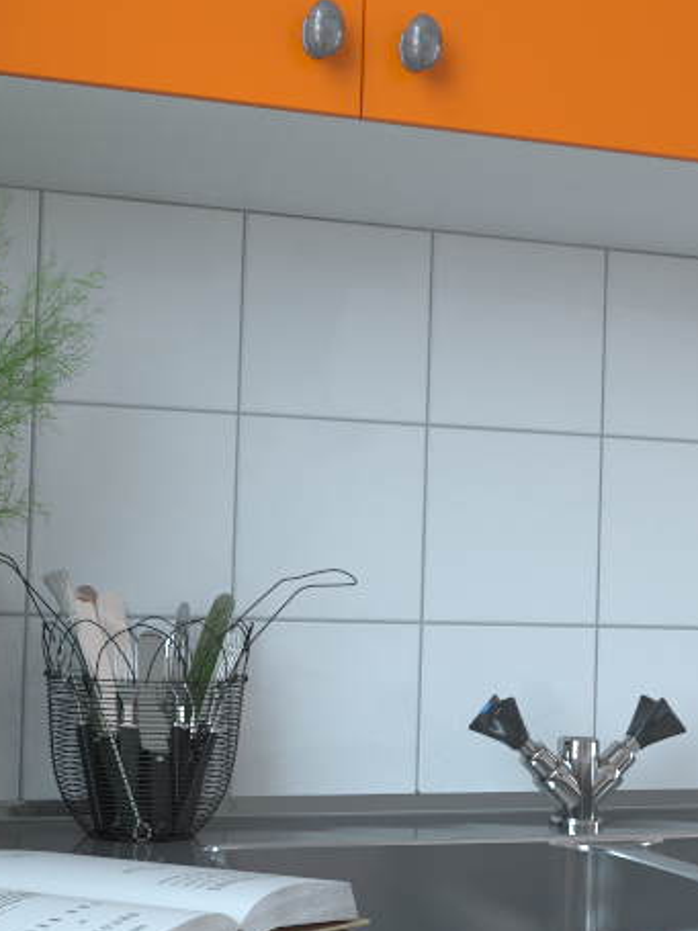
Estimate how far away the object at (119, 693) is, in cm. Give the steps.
Opposite edges: (115, 592), (136, 838)
Actual span ≈ 20.8 cm
Span in pixels = √((136 − 115)² + (838 − 592)²) = 247 px
Focal length ≈ 1810 px
Depth = focal length × actual span / span in pixels = 1810 × 20.8 / 247 = 152.4 cm
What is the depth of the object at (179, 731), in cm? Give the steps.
Opposite edges: (176, 626), (177, 824)
Actual span ≈ 16.6 cm
Span in pixels = √((177 − 176)² + (824 − 626)²) = 198 px
Depth = focal length × actual span / span in pixels = 1810 × 16.6 / 198 = 151.7 cm
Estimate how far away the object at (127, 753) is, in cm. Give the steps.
Opposite edges: (124, 652), (132, 829)
Actual span ≈ 14.8 cm
Span in pixels = √((132 − 124)² + (829 − 652)²) = 177 px
Depth = focal length × actual span / span in pixels = 1810 × 14.8 / 177 = 151.3 cm
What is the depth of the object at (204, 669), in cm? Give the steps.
Opposite edges: (225, 593), (184, 724)
Actual span ≈ 11.7 cm
Span in pixels = √((225 − 184)² + (724 − 593)²) = 137 px
Depth = focal length × actual span / span in pixels = 1810 × 11.7 / 137 = 154.6 cm
